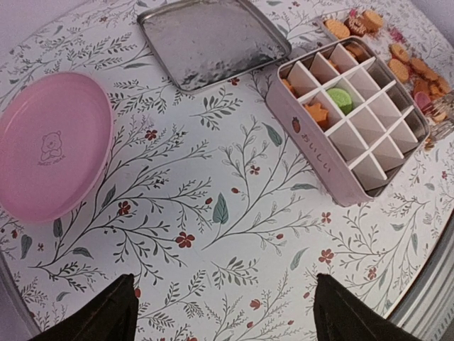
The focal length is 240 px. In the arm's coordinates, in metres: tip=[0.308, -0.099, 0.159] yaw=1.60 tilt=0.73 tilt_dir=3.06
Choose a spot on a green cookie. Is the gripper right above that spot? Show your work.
Green cookie: at (341, 97)
Spot straight below the gripper: (211, 257)
Offset right in the picture ≈ 0.155 m
Offset up in the picture ≈ 0.180 m
Picture right, in the arm's axes = (cos(yaw), sin(yaw)) = (cos(1.60), sin(1.60)) = (-0.029, 1.000)
Picture up, in the arm's axes = (-sin(yaw), cos(yaw)) = (-1.000, -0.029)
Move = offset right * picture right + offset up * picture up = 0.155 * (-0.029, 1.000) + 0.180 * (-1.000, -0.029) = (-0.184, 0.150) m
Goal = tip + move = (0.308, -0.099) + (-0.184, 0.150) = (0.124, 0.051) m
Length of the move = sqrt((-0.184)^2 + 0.150^2) = 0.237 m
Lined up (within 0.02 m)? 0.237 >= 0.02, so no
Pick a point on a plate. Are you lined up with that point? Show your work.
Plate: at (57, 126)
Spot straight below the gripper: (211, 257)
Offset right in the picture ≈ -0.204 m
Offset up in the picture ≈ 0.148 m
Picture right, in the arm's axes = (cos(yaw), sin(yaw)) = (cos(1.60), sin(1.60)) = (-0.029, 1.000)
Picture up, in the arm's axes = (-sin(yaw), cos(yaw)) = (-1.000, -0.029)
Move = offset right * picture right + offset up * picture up = -0.204 * (-0.029, 1.000) + 0.148 * (-1.000, -0.029) = (-0.142, -0.208) m
Goal = tip + move = (0.308, -0.099) + (-0.142, -0.208) = (0.166, -0.307) m
Length of the move = sqrt((-0.142)^2 + (-0.208)^2) = 0.252 m
Lined up (within 0.02 m)? 0.252 >= 0.02, so no
